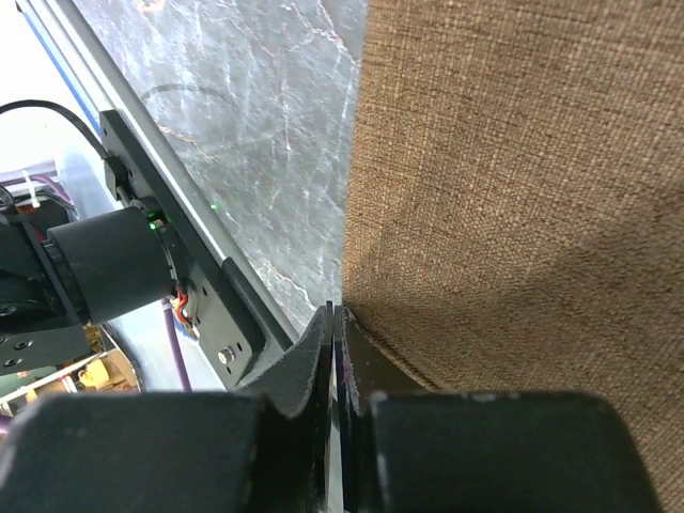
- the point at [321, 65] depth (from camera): 12.7 cm
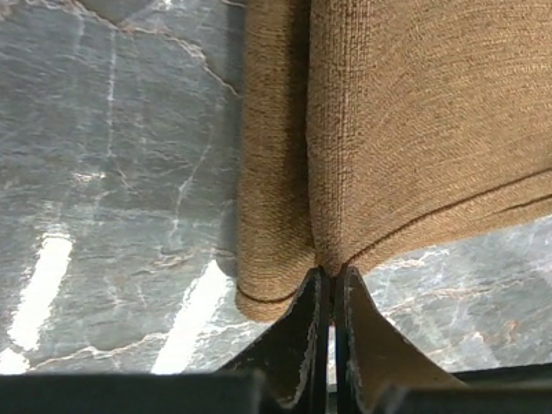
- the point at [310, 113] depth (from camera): 12.9 cm
